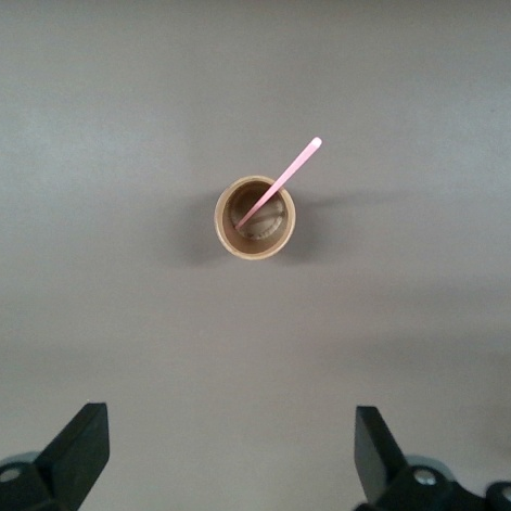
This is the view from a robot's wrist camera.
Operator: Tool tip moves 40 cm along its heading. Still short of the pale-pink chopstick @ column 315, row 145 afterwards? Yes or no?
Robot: no
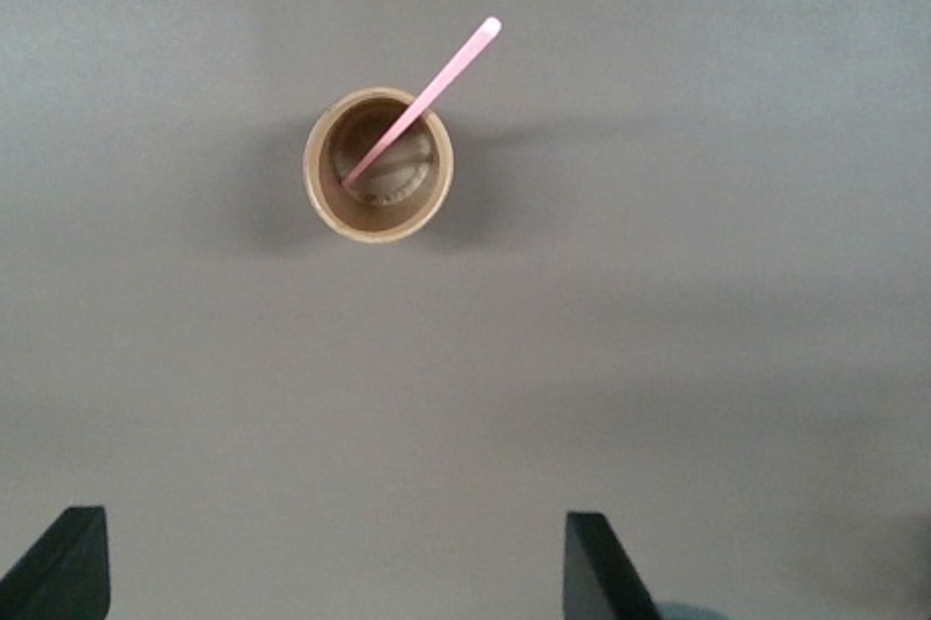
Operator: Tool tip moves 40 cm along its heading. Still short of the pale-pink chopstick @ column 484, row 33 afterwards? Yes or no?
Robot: no
